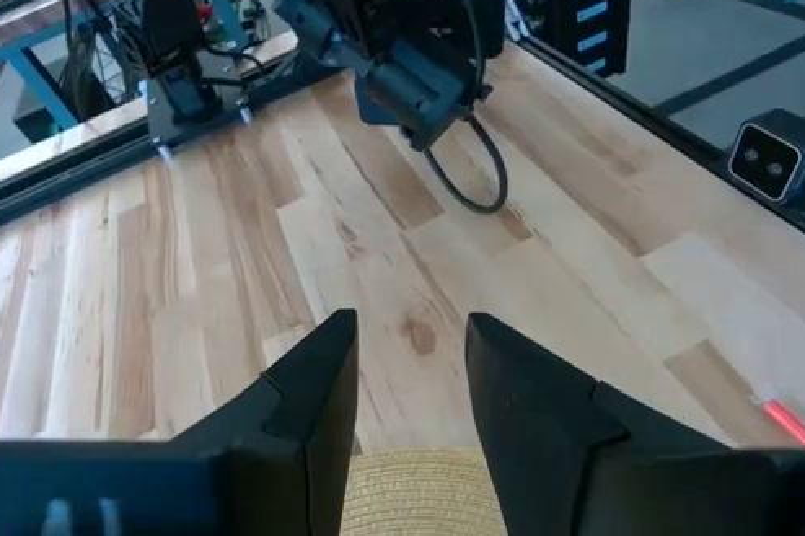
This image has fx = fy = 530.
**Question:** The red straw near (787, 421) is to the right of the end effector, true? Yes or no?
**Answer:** Yes.

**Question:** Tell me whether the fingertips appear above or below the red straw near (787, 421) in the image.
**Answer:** Above.

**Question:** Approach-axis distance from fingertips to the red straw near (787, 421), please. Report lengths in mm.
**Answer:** Roughly 133 millimetres.

